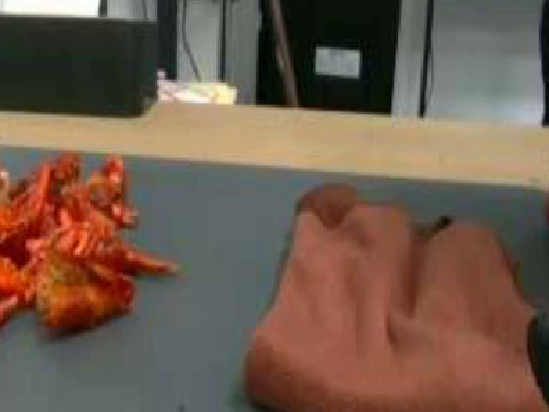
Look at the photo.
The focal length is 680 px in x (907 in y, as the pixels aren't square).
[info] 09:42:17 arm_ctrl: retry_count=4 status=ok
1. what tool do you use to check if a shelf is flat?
a spirit level
2. Tell me the distance between the camera and the cloth at pixel column 398, row 336.
Maybe 0.300 metres.
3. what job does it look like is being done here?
handling or folding a cloth
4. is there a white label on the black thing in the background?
yes, there is
5. How far does the camera sit from point column 131, row 371?
Point column 131, row 371 sits about 0.292 metres away.
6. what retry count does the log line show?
the log line shows a retry count of 4.
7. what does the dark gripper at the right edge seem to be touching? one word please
cloth
